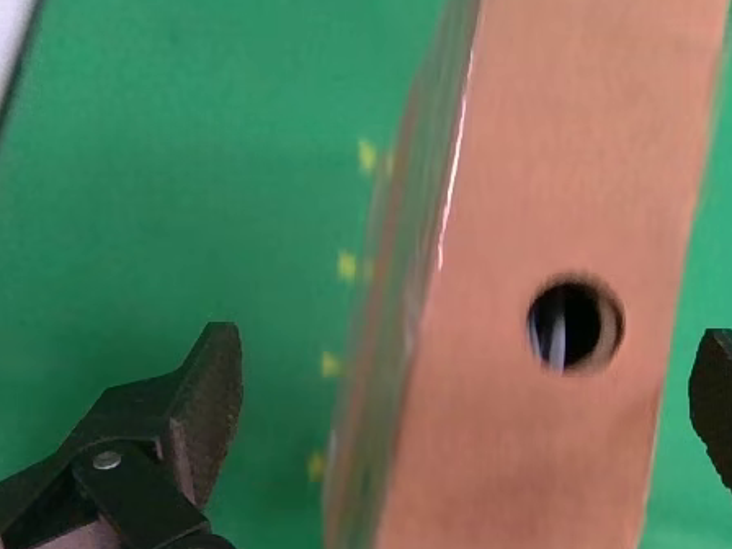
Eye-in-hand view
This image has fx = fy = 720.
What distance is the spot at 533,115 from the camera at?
5.6 in
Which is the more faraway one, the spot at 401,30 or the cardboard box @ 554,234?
The spot at 401,30
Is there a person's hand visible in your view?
No, none is visible.
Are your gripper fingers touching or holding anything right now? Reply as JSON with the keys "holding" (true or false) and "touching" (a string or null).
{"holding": false, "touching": null}
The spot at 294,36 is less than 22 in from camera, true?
Yes
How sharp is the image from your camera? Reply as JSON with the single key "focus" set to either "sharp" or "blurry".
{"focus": "blurry"}
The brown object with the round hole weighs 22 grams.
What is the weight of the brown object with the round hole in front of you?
22 grams
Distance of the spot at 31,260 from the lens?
15.1 in
